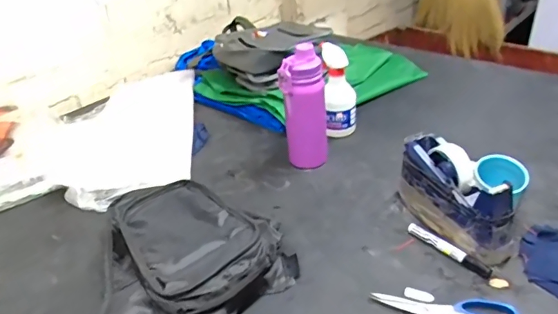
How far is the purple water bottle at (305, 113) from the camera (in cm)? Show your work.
Opposite edges: (298, 44), (314, 168)
Real span across the line of sight ~ 23.6 cm
Apparent span = sqrt((314 - 298)**2 + (168 - 44)**2) = 125 px
Focal length ~ 450 px
Distance from the camera = focal length * real span / apparent span = 450 * 23.6 / 125 = 85.0 cm
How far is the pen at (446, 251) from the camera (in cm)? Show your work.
Opposite edges: (408, 226), (491, 275)
Real span across the line of sight ~ 14.2 cm
Apparent span = sqrt((491 - 408)**2 + (275 - 226)**2) = 96 px
Distance from the camera = focal length * real span / apparent span = 450 * 14.2 / 96 = 66.6 cm
